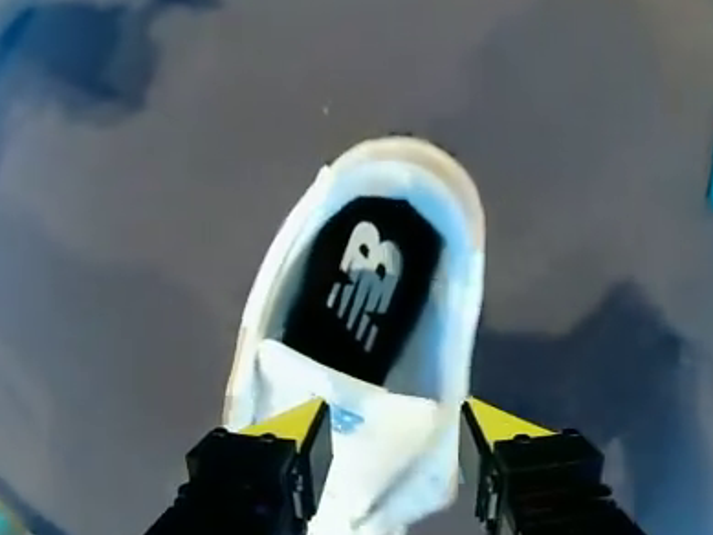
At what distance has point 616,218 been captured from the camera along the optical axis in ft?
0.72

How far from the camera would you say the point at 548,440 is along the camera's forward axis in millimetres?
78

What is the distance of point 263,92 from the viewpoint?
22.2cm

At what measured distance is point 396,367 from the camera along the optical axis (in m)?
0.18

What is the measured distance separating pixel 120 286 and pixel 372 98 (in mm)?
210

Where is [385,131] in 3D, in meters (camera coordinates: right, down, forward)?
(0.017, -0.082, 0.222)

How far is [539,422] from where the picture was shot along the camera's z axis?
0.23 meters

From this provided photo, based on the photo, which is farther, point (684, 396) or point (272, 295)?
point (684, 396)

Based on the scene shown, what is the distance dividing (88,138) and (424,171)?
25.9cm

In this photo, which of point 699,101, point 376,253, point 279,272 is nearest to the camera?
point 279,272

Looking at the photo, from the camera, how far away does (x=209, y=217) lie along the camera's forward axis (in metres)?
0.23

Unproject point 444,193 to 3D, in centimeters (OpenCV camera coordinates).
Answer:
(2.6, -2.2, 11.1)

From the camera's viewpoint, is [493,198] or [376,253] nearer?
[376,253]

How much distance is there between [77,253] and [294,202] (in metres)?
0.17

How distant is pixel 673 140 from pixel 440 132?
0.20 meters

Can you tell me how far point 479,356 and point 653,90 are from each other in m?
0.25

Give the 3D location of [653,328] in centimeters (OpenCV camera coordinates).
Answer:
(22.1, 4.8, 22.5)

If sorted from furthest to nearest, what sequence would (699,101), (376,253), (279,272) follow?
1. (699,101)
2. (376,253)
3. (279,272)

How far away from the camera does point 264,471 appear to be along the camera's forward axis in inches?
3.07

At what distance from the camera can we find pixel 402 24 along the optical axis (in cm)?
21.6

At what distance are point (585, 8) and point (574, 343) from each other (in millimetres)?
258

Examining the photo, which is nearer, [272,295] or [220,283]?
[272,295]

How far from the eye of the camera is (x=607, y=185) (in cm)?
22.0
